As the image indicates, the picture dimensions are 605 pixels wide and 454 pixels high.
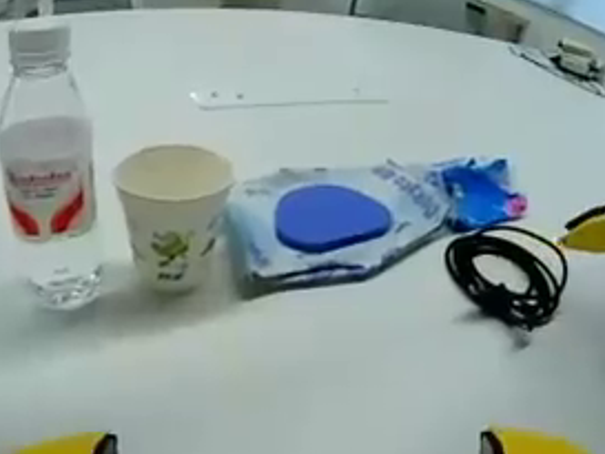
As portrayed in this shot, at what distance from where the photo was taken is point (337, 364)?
283 millimetres

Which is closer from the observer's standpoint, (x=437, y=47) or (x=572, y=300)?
(x=572, y=300)

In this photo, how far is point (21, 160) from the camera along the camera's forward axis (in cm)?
20.3

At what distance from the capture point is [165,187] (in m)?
0.28

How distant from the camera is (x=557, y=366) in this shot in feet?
1.01

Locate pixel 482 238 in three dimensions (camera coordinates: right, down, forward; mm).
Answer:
(167, 10, 415)

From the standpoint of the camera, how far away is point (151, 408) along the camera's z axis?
0.764ft

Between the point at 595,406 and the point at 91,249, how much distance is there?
36.4 centimetres

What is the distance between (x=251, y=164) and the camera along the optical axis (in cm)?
46.4

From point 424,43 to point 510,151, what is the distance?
637mm

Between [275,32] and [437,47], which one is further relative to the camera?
[437,47]

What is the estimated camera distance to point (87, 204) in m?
0.24

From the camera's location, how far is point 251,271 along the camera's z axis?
1.035 ft

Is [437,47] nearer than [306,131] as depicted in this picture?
No

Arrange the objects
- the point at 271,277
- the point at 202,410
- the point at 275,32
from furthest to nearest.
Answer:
1. the point at 275,32
2. the point at 271,277
3. the point at 202,410

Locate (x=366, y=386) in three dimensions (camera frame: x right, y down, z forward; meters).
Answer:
(0.039, 0.097, 0.272)

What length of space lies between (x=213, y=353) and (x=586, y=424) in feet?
0.86

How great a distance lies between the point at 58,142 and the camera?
21.0cm

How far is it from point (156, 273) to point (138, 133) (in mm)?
242

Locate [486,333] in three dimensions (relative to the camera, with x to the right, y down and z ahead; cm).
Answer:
(13.7, 7.9, 32.5)

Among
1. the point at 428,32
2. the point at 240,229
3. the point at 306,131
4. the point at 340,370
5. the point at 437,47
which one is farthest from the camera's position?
the point at 428,32

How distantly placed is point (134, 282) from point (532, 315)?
0.990 ft

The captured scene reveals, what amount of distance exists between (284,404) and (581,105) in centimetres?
117.8
